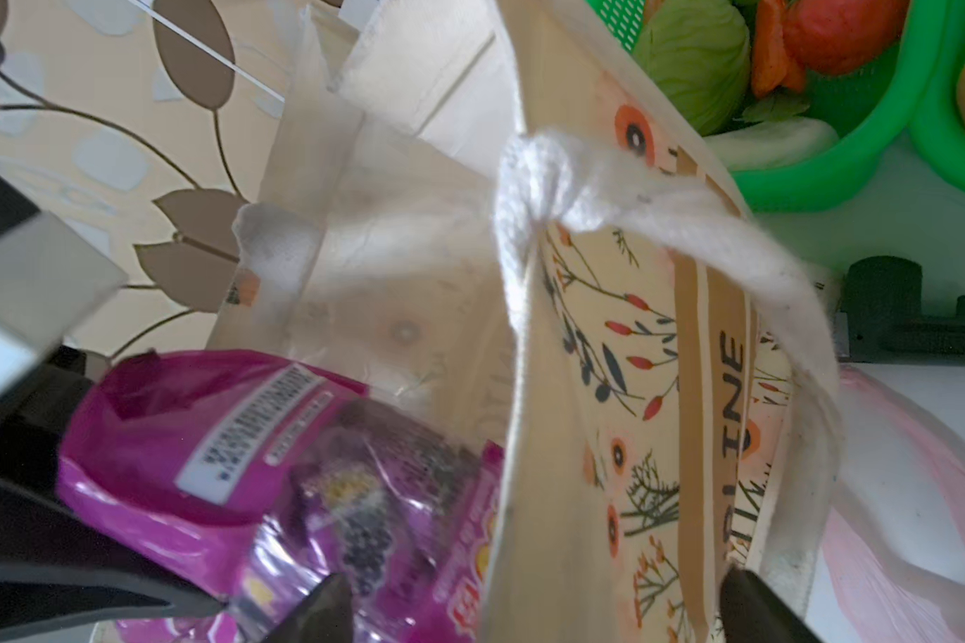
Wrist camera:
(1) The cabbage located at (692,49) lands on which side, left or right, if the image is flipped top-to-bottom?
Solution: right
(2) Would cropping away the left half of this picture keep the cabbage in view?
Solution: yes
